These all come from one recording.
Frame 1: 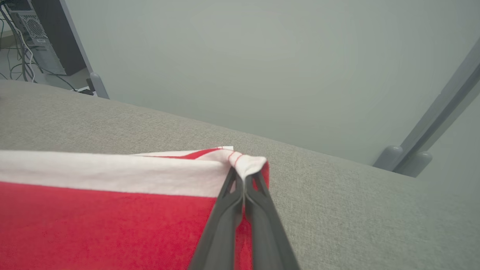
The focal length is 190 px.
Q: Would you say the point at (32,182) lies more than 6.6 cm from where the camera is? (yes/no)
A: Yes.
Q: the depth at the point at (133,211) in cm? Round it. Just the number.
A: 13
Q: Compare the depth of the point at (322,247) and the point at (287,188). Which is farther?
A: point at (287,188)
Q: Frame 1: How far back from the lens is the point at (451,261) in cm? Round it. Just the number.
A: 12
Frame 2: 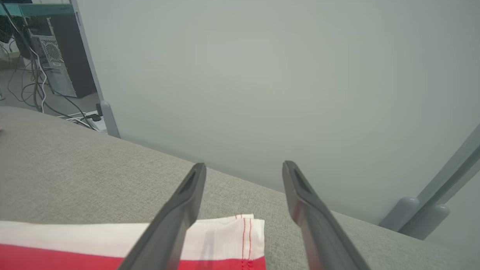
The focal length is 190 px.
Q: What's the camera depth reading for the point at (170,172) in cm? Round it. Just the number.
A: 23
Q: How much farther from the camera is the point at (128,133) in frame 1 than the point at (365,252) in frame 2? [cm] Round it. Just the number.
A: 7
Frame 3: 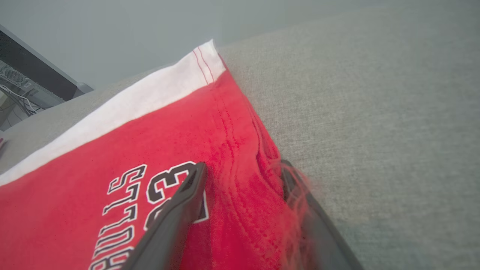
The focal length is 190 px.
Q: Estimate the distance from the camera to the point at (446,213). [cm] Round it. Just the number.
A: 7
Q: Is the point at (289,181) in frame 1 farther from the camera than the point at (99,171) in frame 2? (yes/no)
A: No.
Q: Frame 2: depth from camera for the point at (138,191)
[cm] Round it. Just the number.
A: 19
